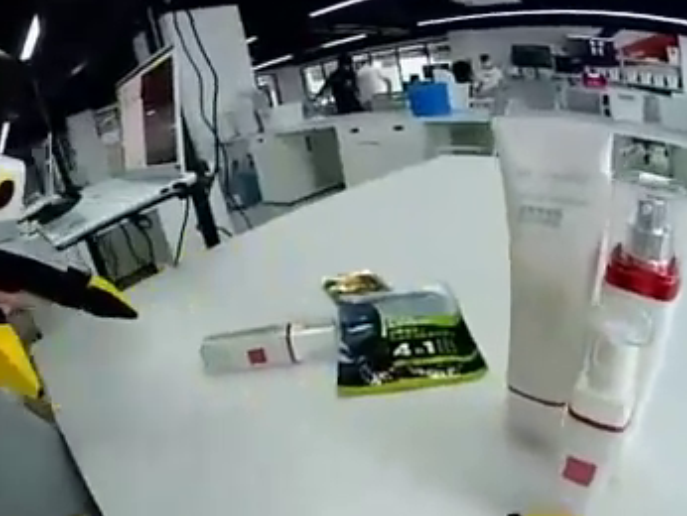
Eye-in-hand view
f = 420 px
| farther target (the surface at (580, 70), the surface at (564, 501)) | surface at (580, 70) |
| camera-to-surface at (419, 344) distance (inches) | 14 |
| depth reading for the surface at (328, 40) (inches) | 206 |
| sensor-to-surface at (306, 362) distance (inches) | 14 |
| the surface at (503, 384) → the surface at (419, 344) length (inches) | 3 |
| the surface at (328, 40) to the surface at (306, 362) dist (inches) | 228 |
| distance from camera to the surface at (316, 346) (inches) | 14 |
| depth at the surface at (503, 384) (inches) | 11 |
